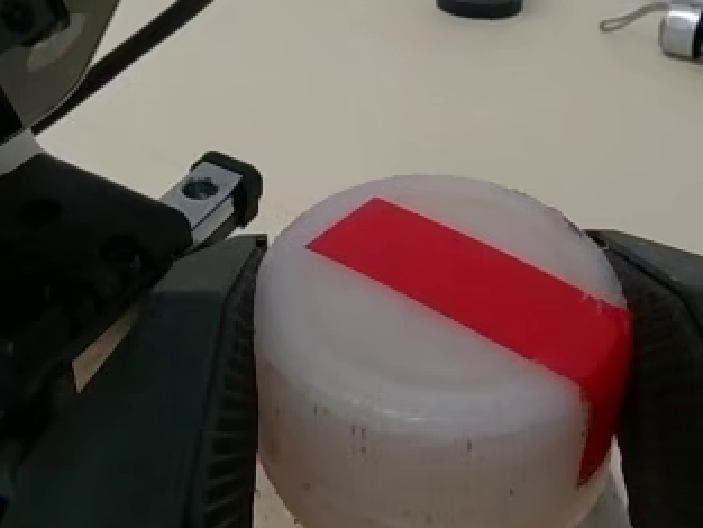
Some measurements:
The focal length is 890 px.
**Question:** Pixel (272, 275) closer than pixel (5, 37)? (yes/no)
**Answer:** Yes

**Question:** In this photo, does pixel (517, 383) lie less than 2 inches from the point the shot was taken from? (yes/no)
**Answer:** No

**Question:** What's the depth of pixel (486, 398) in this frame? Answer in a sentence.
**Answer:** I'd estimate 3.1 inches.

